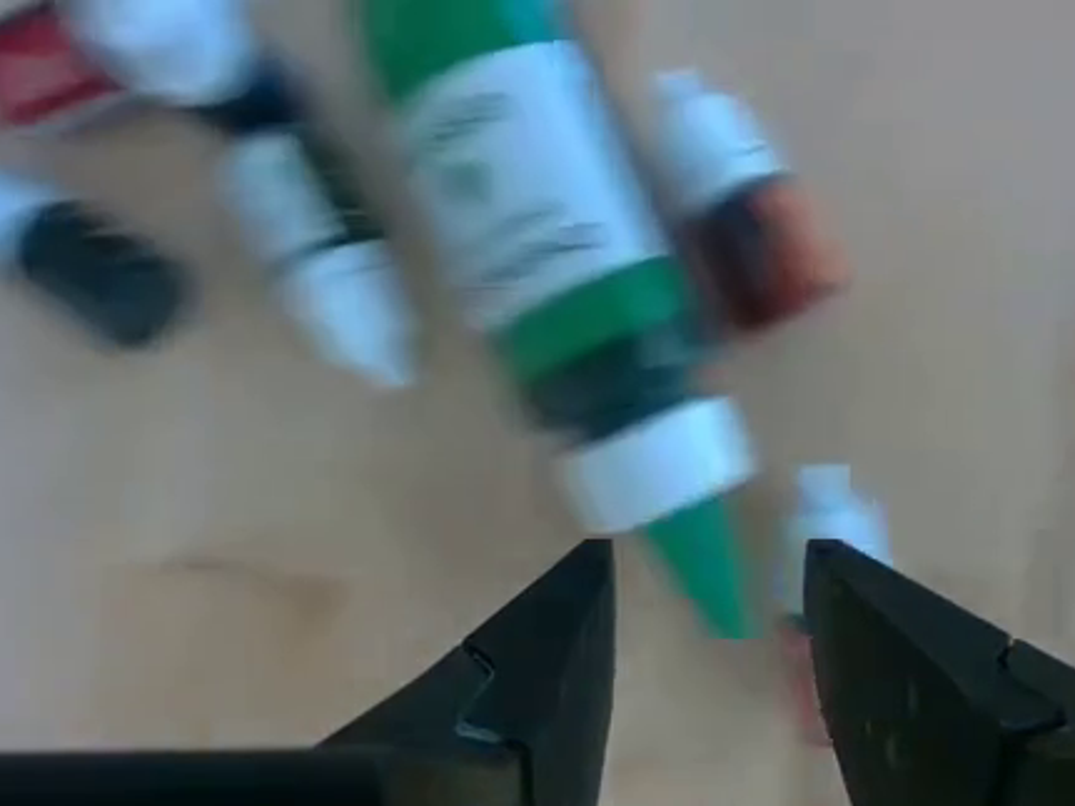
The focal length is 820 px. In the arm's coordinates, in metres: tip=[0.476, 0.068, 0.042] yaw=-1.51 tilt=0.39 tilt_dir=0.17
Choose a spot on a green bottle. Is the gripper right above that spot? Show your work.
Green bottle: at (562, 250)
Going straight down, the gripper lands at: (722, 566)
Error right in the picture ≈ -0.024 m
Error up in the picture ≈ 0.048 m
Picture right, in the arm's axes = (cos(yaw), sin(yaw)) = (cos(-1.51), sin(-1.51)) = (0.061, -0.998)
Picture up, in the arm's axes = (-sin(yaw), cos(yaw)) = (0.998, 0.061)
Move = error right × picture right + error up × picture up = -0.024 × (0.061, -0.998) + 0.048 × (0.998, 0.061) = (0.046, 0.027) m
Target = tip + move = (0.476, 0.068) + (0.046, 0.027) = (0.522, 0.095) m
Distance to move = √(0.046² + 0.027²) = 0.053 m
Lined up (within 0.02 m)? 0.053 ≥ 0.02, so no
